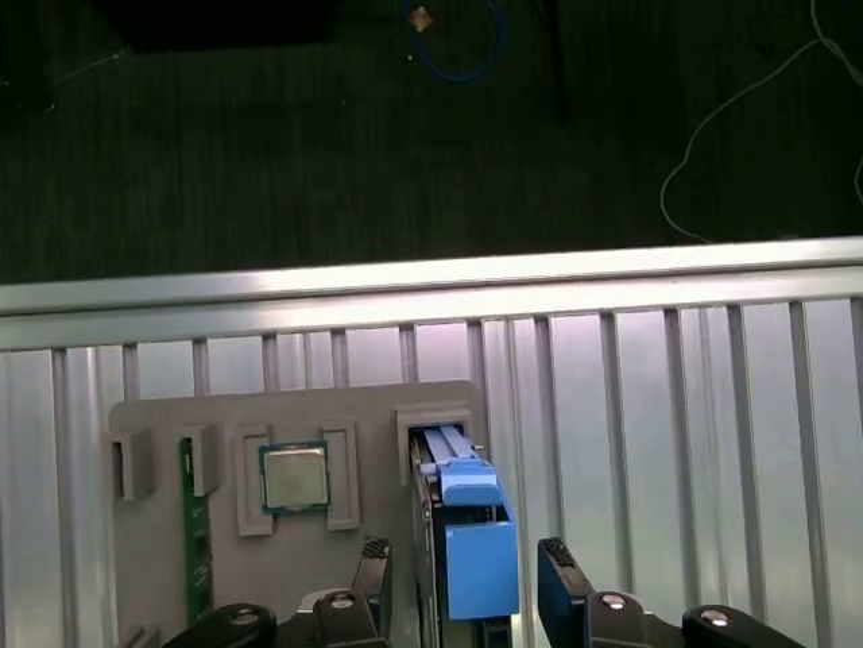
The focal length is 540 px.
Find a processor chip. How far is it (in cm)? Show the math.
Pixel: (294, 479)
Opposite edges: (292, 443), (296, 511)
Apparent size = √((296 - 292)² + (511 - 443)²) = 68 px
Actual size ≈ 3.7 cm
Distance from the camera = focal length × actual size / apparent size = 540 × 3.7 / 68 = 29.4 cm
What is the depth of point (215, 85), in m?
1.101
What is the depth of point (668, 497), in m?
0.315
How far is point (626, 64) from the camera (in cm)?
116.4
